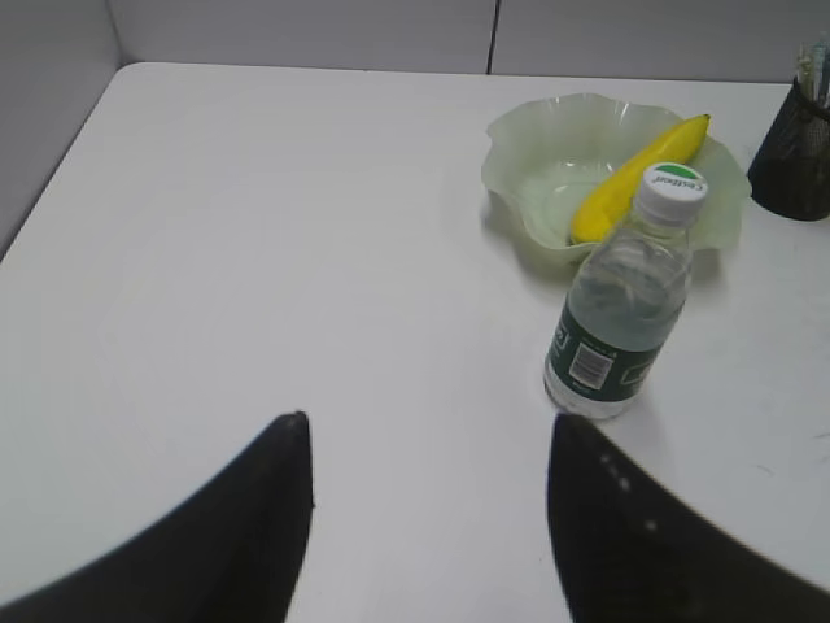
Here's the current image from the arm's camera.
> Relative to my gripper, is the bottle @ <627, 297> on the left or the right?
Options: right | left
right
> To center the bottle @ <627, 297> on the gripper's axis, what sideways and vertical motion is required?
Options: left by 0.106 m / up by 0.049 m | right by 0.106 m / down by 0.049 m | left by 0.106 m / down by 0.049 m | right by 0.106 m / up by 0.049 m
right by 0.106 m / down by 0.049 m
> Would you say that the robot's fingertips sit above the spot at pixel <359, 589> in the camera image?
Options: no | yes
yes
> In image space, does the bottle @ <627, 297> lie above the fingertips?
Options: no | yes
yes
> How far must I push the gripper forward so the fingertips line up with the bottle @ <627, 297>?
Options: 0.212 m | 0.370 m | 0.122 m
0.212 m
